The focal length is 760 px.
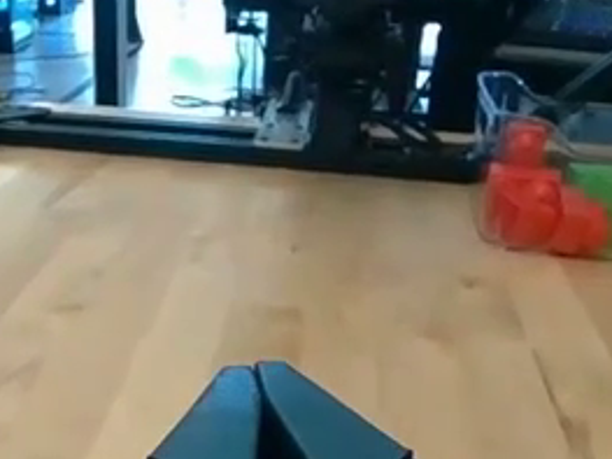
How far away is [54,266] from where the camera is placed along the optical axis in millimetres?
533

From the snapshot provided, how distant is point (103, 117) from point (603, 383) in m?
0.604

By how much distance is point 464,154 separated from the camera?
77.6 centimetres

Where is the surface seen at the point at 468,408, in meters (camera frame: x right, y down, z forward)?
(0.086, 0.098, 0.424)

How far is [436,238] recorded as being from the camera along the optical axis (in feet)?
2.095

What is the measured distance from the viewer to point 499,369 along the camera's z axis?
46.5 centimetres

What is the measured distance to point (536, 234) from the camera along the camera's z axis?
0.629 m

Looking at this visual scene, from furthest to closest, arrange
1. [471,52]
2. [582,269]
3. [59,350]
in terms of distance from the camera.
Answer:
[471,52] > [582,269] > [59,350]

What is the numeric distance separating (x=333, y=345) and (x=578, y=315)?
0.176 metres

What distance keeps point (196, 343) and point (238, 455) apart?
387 millimetres

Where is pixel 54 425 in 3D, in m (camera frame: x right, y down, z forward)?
(-0.129, 0.101, 0.369)

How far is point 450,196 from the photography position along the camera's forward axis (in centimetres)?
73.1

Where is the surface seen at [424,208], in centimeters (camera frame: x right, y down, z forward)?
(10.1, -1.7, 70.0)

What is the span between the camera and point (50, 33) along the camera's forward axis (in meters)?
5.165

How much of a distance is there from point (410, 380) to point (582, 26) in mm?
850

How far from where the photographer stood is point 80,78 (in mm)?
4663

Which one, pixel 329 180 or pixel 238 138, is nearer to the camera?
pixel 329 180

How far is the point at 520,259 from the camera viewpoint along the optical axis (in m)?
0.613

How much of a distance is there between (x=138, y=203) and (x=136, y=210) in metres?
0.019

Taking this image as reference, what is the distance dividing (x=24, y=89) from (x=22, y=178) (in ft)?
13.094

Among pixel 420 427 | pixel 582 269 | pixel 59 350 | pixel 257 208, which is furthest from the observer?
pixel 257 208

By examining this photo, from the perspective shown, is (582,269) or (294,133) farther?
(294,133)
